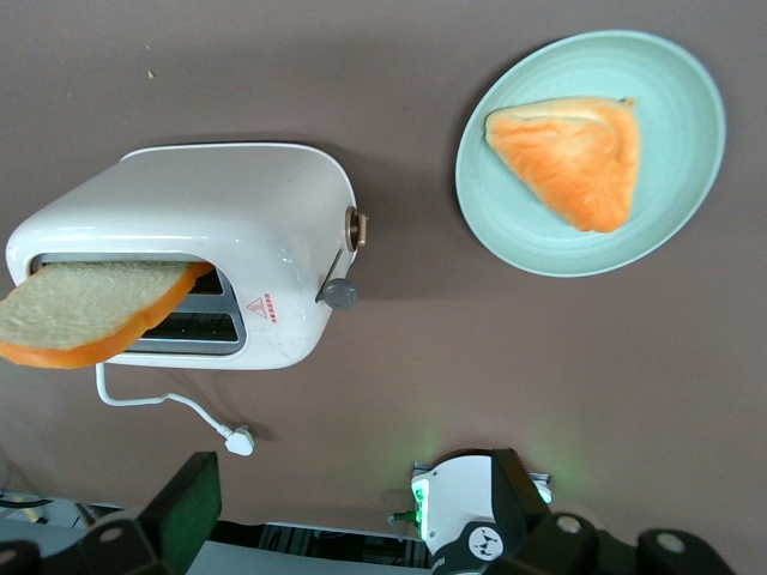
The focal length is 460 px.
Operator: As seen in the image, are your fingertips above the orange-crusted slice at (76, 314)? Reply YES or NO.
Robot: NO
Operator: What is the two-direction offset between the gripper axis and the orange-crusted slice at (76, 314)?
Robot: 17.8 centimeters to the left; 2.2 centimeters up
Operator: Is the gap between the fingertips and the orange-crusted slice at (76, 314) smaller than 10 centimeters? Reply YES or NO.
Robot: NO
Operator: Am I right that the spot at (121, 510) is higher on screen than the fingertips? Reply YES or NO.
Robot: NO
